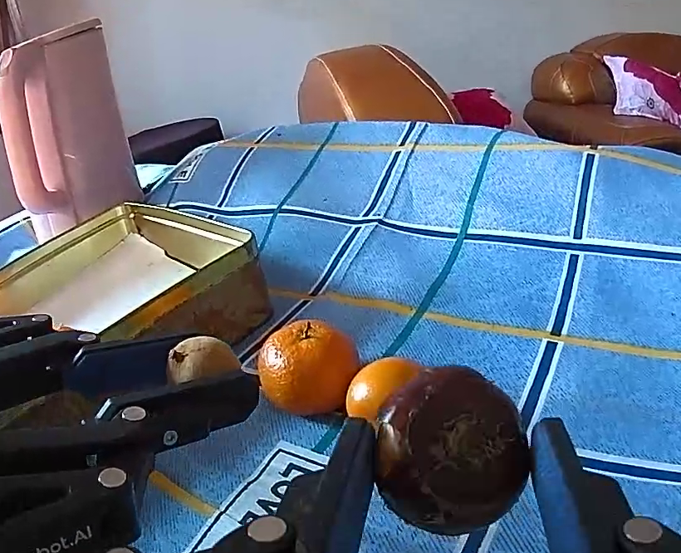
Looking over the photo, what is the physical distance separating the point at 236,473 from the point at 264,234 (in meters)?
0.224

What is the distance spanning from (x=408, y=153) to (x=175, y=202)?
0.237m

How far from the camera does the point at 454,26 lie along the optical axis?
232.8 cm

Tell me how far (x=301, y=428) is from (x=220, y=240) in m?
0.154

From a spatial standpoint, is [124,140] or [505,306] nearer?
[505,306]

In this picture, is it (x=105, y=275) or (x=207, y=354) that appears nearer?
(x=207, y=354)

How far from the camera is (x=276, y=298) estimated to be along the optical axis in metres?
0.332

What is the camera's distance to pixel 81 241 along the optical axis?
0.391m

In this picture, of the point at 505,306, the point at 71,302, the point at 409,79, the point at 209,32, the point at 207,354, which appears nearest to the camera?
the point at 207,354

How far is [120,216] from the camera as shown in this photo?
1.351 feet

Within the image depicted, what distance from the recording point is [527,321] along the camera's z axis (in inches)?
10.30

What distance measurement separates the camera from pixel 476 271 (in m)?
0.307

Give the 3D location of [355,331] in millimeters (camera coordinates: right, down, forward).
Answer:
(8, 30, 280)

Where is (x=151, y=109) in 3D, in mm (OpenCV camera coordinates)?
(-1001, -847, 2407)

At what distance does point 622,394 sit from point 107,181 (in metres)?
0.500

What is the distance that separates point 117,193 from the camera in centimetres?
50.8

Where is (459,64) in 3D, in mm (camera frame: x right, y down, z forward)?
(573, -1104, 2424)

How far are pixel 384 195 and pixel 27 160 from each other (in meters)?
0.324

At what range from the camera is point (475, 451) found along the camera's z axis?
0.106m

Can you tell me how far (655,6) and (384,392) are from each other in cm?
314.6

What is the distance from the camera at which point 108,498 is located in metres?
0.100

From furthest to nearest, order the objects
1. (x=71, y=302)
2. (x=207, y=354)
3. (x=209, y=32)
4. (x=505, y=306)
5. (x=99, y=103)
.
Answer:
(x=209, y=32)
(x=99, y=103)
(x=71, y=302)
(x=505, y=306)
(x=207, y=354)

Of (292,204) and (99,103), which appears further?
(99,103)
